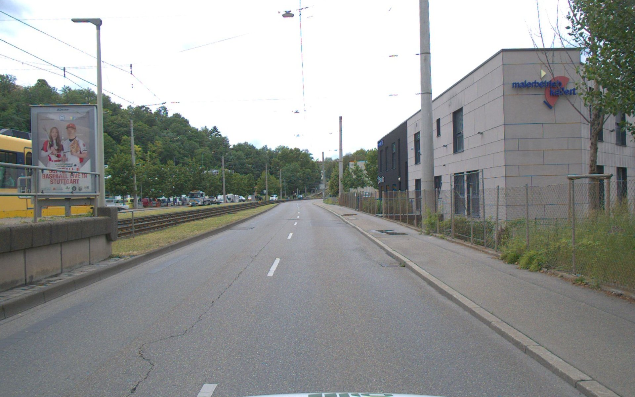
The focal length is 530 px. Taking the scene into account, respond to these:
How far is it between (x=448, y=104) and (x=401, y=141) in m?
15.4

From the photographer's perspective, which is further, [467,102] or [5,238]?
[467,102]

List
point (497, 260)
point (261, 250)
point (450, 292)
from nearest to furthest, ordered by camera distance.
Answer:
point (450, 292) → point (497, 260) → point (261, 250)

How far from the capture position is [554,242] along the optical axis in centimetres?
1046

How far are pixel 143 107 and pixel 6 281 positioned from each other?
1842 centimetres

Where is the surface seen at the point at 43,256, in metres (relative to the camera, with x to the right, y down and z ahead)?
(-4.61, 0.96, 8.81)

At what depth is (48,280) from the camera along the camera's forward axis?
8940mm

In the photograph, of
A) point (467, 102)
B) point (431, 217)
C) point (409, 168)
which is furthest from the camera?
point (409, 168)

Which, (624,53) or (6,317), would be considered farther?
(624,53)

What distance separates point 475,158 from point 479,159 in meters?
0.58

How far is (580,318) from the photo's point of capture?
21.1 ft

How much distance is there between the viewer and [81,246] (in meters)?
10.2

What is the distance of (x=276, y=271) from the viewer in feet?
36.7

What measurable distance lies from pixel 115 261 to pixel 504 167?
17.7 metres

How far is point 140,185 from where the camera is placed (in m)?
79.8

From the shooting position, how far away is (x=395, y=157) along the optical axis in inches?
2085

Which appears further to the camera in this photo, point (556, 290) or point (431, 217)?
point (431, 217)

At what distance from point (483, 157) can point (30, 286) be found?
22.2m

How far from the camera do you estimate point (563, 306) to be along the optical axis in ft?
23.2

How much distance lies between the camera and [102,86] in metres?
11.8

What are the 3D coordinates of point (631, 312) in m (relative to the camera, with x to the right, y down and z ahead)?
(3.84, 1.39, 6.64)

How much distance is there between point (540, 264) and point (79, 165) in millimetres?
9978

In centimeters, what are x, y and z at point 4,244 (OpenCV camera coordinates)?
(-445, 66, 747)
